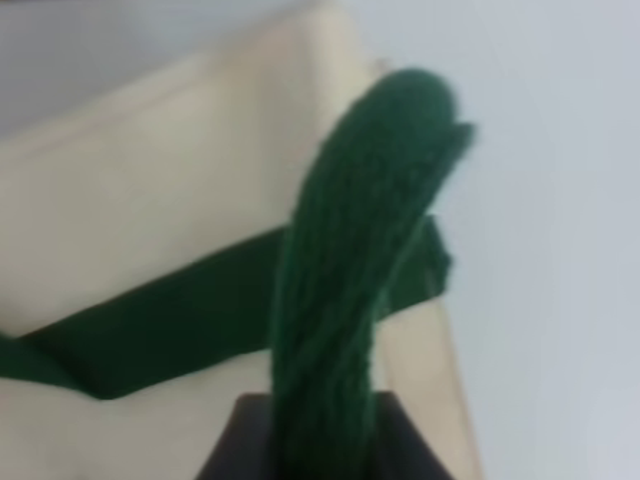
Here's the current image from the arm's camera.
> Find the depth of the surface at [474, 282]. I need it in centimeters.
46.1
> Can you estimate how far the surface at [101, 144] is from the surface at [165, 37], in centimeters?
6.7
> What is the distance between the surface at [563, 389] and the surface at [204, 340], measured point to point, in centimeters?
18.7
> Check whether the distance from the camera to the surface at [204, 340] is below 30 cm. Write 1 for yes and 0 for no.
0
